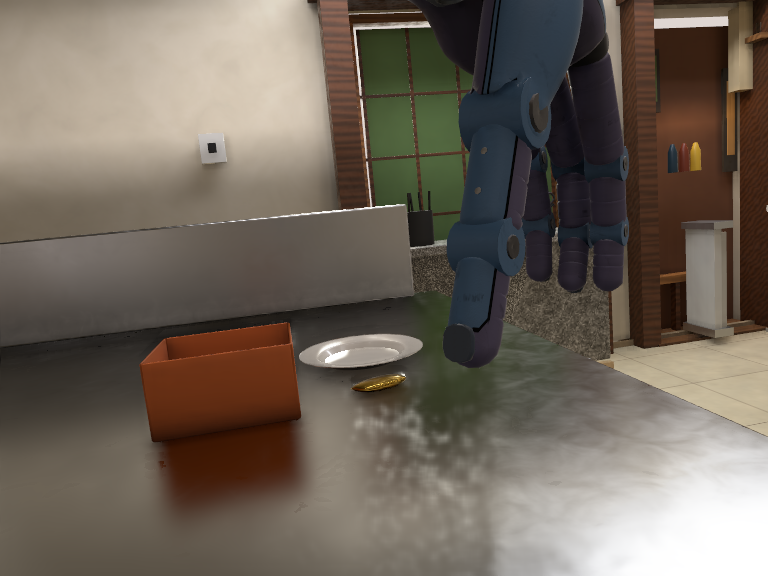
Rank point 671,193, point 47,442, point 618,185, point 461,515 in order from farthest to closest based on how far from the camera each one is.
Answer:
1. point 671,193
2. point 47,442
3. point 461,515
4. point 618,185

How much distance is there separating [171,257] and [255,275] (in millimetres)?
265

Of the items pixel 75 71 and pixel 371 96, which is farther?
pixel 371 96

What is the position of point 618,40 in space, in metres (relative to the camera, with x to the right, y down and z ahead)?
(1.682, -1.775, 3.888)

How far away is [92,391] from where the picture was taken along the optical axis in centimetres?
109.6

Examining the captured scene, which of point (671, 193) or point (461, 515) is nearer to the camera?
point (461, 515)

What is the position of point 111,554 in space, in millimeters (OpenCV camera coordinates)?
(-265, 259, 528)

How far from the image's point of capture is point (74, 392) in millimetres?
1101

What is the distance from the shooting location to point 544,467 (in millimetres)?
615

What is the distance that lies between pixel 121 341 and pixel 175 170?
211.2cm

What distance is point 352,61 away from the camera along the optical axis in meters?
3.393

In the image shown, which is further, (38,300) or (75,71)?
(75,71)

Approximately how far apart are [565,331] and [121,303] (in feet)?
9.275

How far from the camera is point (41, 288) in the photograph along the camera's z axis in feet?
5.423

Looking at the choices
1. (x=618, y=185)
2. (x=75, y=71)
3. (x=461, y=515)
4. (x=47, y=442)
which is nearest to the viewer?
(x=618, y=185)

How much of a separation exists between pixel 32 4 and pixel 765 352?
513.8 centimetres

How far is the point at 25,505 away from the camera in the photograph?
643 mm

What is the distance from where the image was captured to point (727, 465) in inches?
22.92

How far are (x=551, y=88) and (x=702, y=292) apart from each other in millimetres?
4526

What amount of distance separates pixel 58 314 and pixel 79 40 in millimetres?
2345

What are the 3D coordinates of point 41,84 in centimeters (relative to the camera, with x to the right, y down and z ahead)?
(-203.3, -120.8, 321.7)

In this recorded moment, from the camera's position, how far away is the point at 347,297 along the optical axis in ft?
6.039

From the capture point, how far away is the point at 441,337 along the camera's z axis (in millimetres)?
1265
